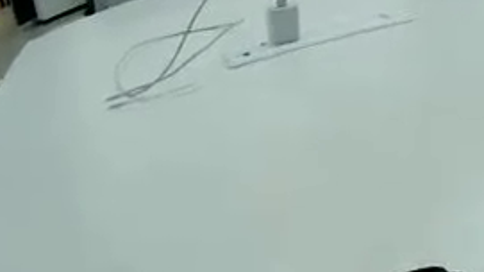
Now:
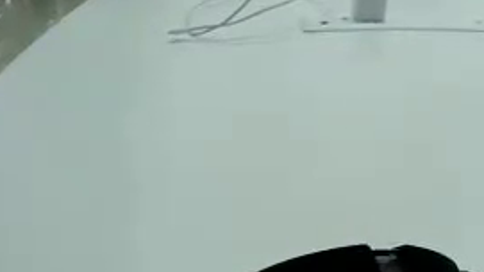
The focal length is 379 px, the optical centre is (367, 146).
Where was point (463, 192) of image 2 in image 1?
[419, 191]
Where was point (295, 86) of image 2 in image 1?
[247, 129]
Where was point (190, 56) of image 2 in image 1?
[136, 119]
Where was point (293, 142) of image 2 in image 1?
[268, 185]
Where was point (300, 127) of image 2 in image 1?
[269, 169]
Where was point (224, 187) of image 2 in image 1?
[229, 243]
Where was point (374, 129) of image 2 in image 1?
[330, 154]
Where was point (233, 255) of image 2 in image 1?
out of view
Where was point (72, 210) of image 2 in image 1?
out of view
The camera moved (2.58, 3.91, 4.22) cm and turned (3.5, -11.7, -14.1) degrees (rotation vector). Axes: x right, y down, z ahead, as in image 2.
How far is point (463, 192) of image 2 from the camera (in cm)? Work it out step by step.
In image 1: (419, 191)
Lens distortion: small
Without the rotation = (419, 191) rotated by (-3.5, 11.7, 14.1) degrees = (485, 239)
Disparity in y = 239 − 192 = 47 px
Pixels from centre = 239 − 146 = 93 px
Depth = (focal length × move down − pixels from centre × move ahead) ÷ disparity = (379 × 3.91 − 93 × 4.22) ÷ 47 = (1481.89 − 392.46) ÷ 47 = 1089.43 ÷ 47 = 23.2 cm
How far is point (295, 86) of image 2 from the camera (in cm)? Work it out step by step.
In image 1: (247, 129)
Lens distortion: small
Without the rotation = (247, 129) rotated by (-3.5, 11.7, 14.1) degrees = (332, 134)
Disparity in y = 134 − 86 = 48 px
Pixels from centre = 134 − 146 = -12 px
Depth = (focal length × move down − pixels from centre × move ahead) ÷ disparity = (379 × 3.91 − (-12) × 4.22) ÷ 48 = (1481.89 − (-50.64)) ÷ 48 = 1532.53 ÷ 48 = 31.9 cm
